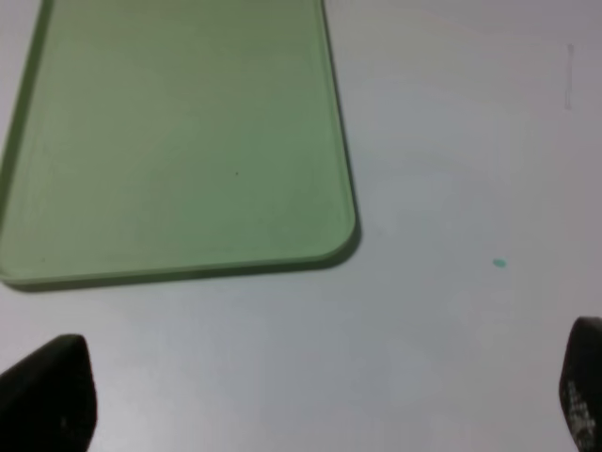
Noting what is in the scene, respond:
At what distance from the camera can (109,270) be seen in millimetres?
398

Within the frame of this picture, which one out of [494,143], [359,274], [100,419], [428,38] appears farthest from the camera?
[428,38]

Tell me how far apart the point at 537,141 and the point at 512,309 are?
154mm

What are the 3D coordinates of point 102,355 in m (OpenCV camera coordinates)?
(-0.126, 0.084, 0.369)

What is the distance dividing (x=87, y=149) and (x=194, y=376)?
0.21 metres

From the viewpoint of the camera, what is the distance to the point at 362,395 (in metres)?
0.35

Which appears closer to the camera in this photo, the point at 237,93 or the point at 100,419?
the point at 100,419

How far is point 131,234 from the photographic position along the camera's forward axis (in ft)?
1.36

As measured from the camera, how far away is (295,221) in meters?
0.42

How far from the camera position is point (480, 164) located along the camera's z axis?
45.1 centimetres

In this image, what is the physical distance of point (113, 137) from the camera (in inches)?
18.33

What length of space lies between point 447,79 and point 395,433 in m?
0.31

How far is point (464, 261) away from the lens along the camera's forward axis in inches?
15.89

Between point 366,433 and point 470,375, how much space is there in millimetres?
76

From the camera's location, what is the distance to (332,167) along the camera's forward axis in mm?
447

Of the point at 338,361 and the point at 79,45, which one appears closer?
the point at 338,361

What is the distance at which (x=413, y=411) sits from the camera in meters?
0.35

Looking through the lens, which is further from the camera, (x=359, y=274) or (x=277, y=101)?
(x=277, y=101)

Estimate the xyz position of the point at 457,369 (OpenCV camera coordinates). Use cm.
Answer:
(9.9, 9.1, 36.1)

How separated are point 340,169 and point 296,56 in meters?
0.14

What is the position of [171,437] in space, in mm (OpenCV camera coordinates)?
(-76, 125, 340)

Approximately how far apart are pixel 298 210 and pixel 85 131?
0.627ft

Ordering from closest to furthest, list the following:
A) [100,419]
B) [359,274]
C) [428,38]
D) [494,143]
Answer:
[100,419] → [359,274] → [494,143] → [428,38]
